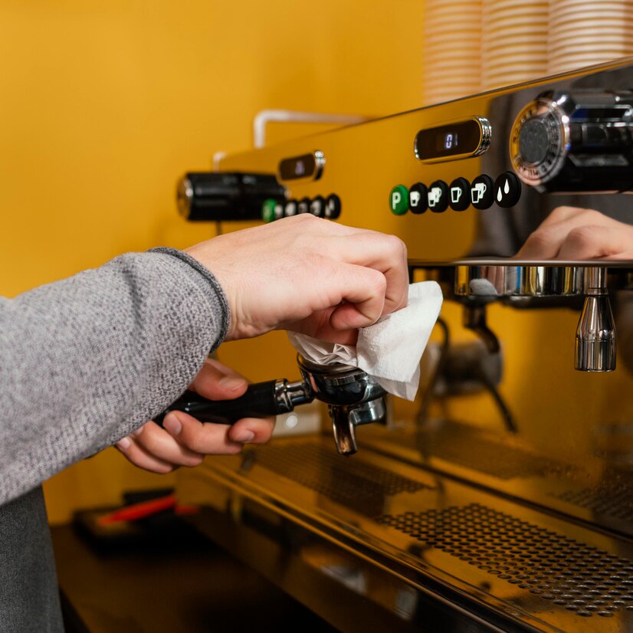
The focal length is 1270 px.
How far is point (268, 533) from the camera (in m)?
1.24
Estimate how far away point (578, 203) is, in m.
0.91
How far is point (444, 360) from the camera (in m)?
1.42
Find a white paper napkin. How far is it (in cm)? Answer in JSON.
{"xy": [386, 342], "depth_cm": 96.3}
